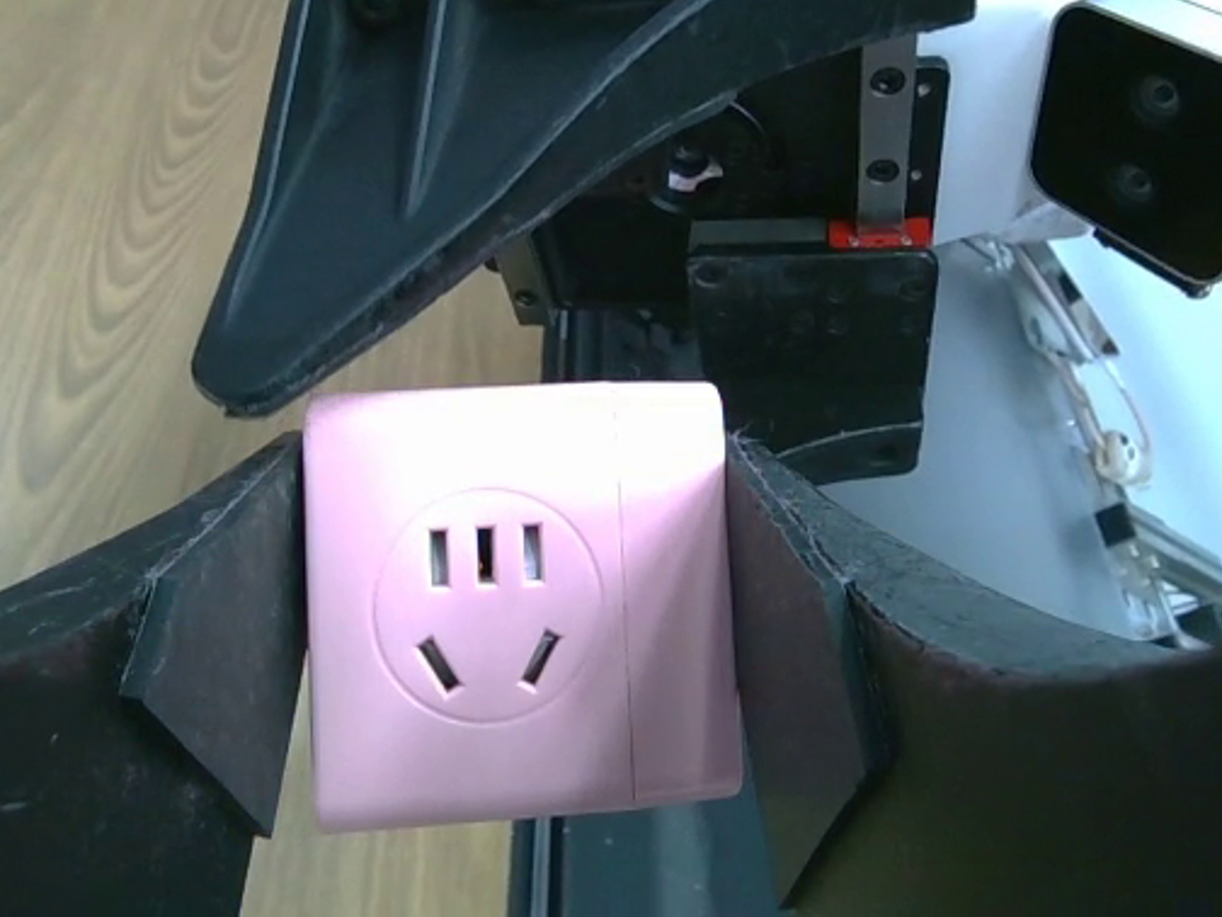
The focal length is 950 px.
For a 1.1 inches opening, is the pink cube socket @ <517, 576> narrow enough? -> No
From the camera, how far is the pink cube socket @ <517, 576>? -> About 0.128 meters from the camera.
